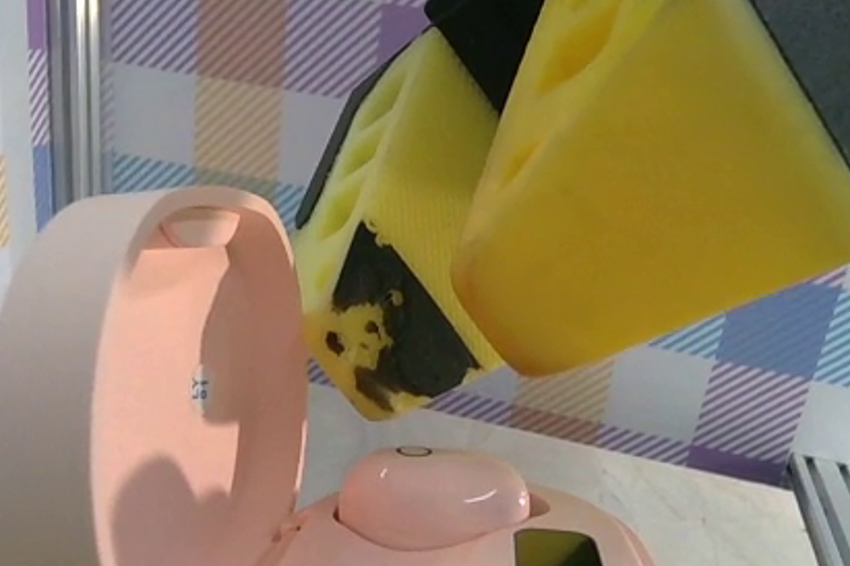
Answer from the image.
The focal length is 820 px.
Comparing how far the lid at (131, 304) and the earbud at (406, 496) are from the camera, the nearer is the lid.
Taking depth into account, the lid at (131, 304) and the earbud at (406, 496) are 34 millimeters apart.
